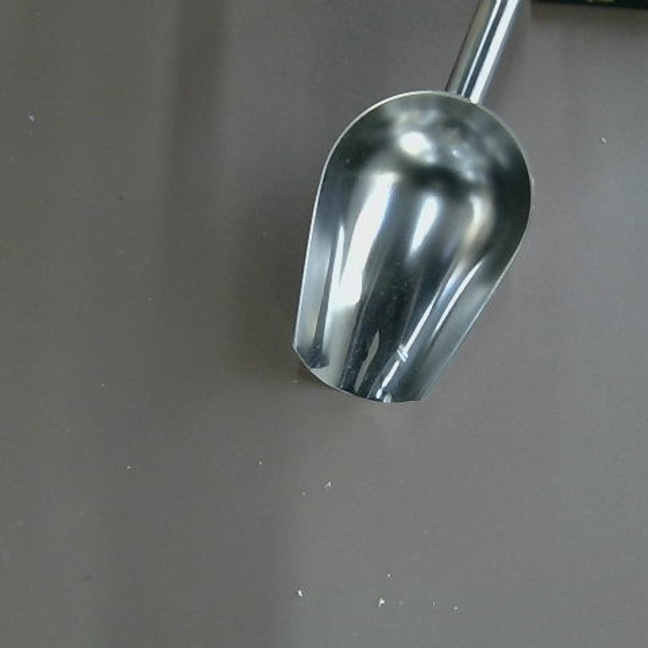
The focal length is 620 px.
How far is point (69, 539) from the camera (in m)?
0.317
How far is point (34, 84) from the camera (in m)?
0.334
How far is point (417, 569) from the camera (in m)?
0.317
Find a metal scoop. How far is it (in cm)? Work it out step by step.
Pixel: (411, 257)
Edge pixels: (322, 177), (529, 215)
Span in pixels = sqrt((529 - 322)^2 + (215 - 177)^2) = 210 px
Actual span: about 9.8 cm
Distance = focal length * actual span / span in pixels = 620 * 9.8 / 210 = 28.9 cm
